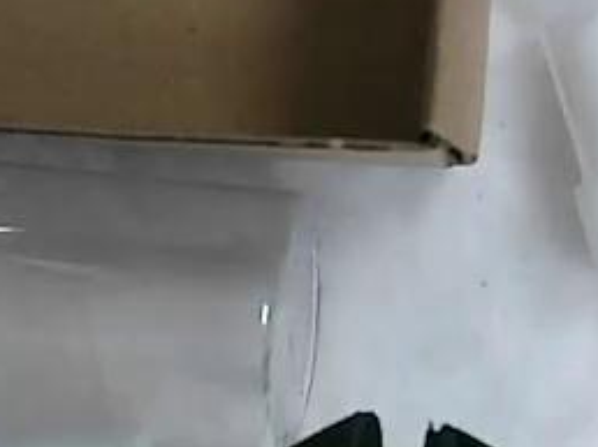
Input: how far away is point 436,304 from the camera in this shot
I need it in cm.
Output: 17.7 cm.
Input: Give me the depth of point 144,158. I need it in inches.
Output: 7.6 in.
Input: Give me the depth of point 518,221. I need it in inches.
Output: 7.0 in.
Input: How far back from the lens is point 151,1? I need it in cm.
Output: 18.5 cm.
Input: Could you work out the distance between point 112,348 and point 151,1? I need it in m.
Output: 0.058 m.
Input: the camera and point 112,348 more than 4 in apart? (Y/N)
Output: Y.
